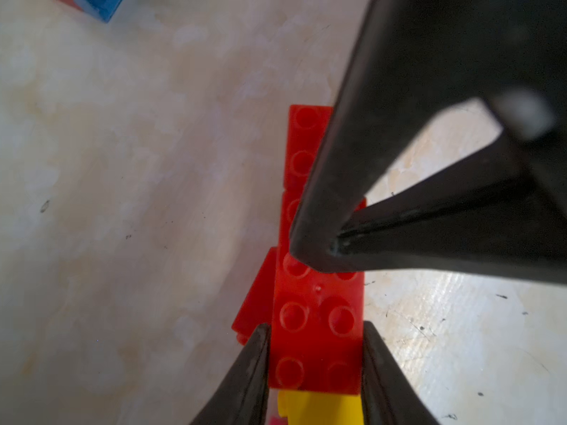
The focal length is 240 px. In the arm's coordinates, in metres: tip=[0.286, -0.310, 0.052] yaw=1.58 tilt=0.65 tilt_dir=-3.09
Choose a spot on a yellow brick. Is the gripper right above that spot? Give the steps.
Yellow brick: pixel (321, 408)
Going straight down, the gripper lands at: (310, 338)
Offset right in the image ≈ 0.004 m
Offset up in the image ≈ -0.024 m
Image right, in the arm's axes = (cos(yaw), sin(yaw)) = (cos(1.58), sin(1.58)) = (-0.009, 1.000)
Image up, in the arm's axes = (-sin(yaw), cos(yaw)) = (-1.000, -0.009)
Move = offset right × image right + offset up × image up = 0.004 × (-0.009, 1.000) + (-0.024) × (-1.000, -0.009) = (0.024, 0.004) m
Goal = tip + move = (0.286, -0.310) + (0.024, 0.004) = (0.310, -0.306) m
Length of the move = √(0.024² + 0.004²) = 0.024 m
Lined up (within 0.02 m)? 0.024 ≥ 0.02, so no
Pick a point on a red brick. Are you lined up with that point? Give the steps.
Red brick: pixel (318, 298)
Going straight down, the gripper lands at: (310, 338)
Offset right in the image ≈ 0.003 m
Offset up in the image ≈ 0.016 m
Image right, in the arm's axes = (cos(yaw), sin(yaw)) = (cos(1.58), sin(1.58)) = (-0.009, 1.000)
Image up, in the arm's axes = (-sin(yaw), cos(yaw)) = (-1.000, -0.009)
Move = offset right × image right + offset up × image up = 0.003 × (-0.009, 1.000) + 0.016 × (-1.000, -0.009) = (-0.016, 0.003) m
Goal = tip + move = (0.286, -0.310) + (-0.016, 0.003) = (0.270, -0.307) m
Length of the move = √((-0.016)² + 0.003²) = 0.016 m
Lined up (within 0.02 m)? 0.016 < 0.02, so yes
